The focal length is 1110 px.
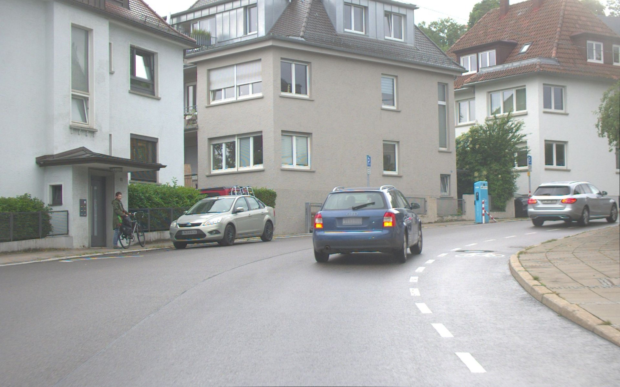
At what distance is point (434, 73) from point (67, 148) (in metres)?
23.9

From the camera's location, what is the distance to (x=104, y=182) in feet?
110

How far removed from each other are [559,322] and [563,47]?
165 feet

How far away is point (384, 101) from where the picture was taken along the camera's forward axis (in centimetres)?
4974

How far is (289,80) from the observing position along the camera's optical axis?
1796 inches

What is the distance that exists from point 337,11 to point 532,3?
72.5ft

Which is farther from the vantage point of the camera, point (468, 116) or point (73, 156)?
point (468, 116)

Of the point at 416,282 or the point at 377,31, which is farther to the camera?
the point at 377,31

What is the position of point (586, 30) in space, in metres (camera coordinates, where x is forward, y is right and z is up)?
(62.05, 15.64, 8.89)

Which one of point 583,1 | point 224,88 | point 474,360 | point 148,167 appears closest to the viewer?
point 474,360

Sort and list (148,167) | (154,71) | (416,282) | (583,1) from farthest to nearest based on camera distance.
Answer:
(583,1), (154,71), (148,167), (416,282)

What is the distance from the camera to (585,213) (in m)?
35.0

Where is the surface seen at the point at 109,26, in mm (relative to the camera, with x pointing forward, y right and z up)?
(35017, -6271, 5131)

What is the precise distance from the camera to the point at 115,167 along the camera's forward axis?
33.8 m

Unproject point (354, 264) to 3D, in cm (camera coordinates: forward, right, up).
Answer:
(2030, 85, -136)

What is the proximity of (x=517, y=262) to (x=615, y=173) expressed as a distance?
139 ft

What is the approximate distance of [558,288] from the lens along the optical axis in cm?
1442

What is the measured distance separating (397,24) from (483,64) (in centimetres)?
1587

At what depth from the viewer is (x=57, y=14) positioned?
32954 mm

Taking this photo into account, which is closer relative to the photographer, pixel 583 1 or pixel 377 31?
pixel 377 31

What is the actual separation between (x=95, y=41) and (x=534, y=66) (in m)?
30.3

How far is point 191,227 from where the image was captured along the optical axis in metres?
31.3

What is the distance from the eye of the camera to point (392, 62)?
1975 inches
